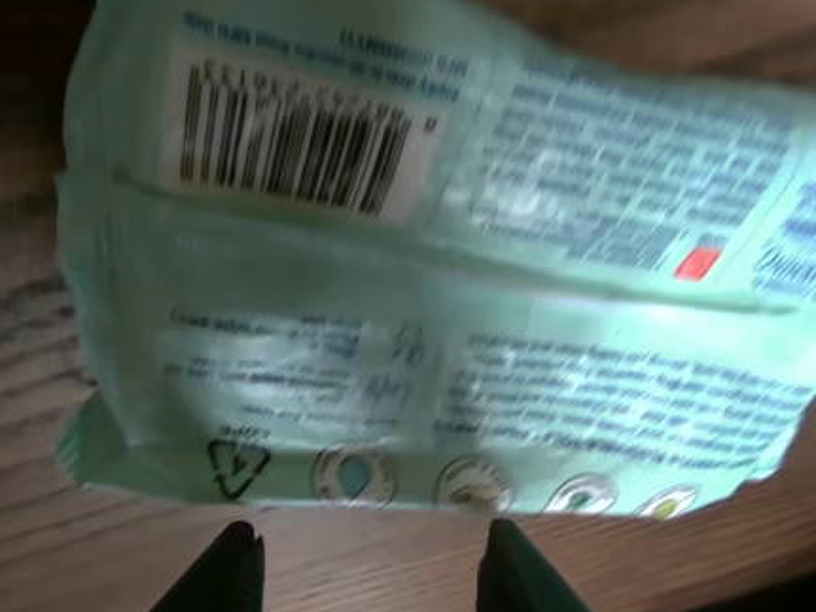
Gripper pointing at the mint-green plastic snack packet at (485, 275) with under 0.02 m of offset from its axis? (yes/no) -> No
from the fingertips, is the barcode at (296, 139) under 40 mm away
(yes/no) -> No
